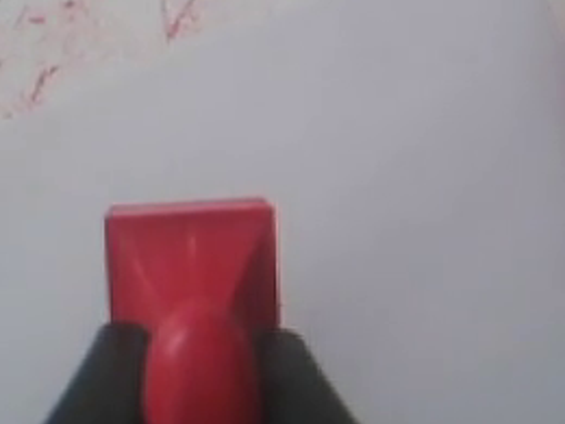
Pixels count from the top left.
How far do you reckon the spot at pixel x=53, y=385 is from the spot at pixel x=448, y=298, in centimeters? A rough figure will do. Leave out the unit. -> 7
Tell me the distance from the camera to the spot at pixel x=74, y=90. In centimeters, please. A rough figure will do. Leave out the unit. -> 19
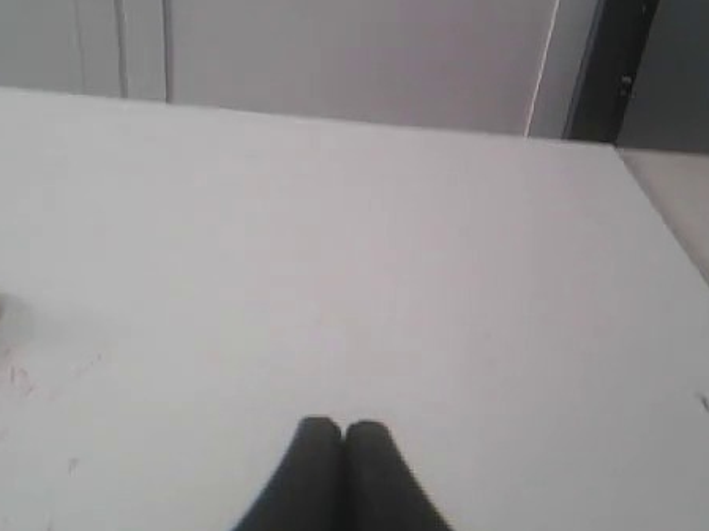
How far do you reckon the spot at pixel x=79, y=307 is from the spot at pixel x=435, y=48, in centimeters? A rough figure will do. Leave out the unit. -> 54
Tell me the distance from the camera to the spot at pixel x=589, y=127. In centimeters, please. A rough figure will do. Leave out the unit. -> 88
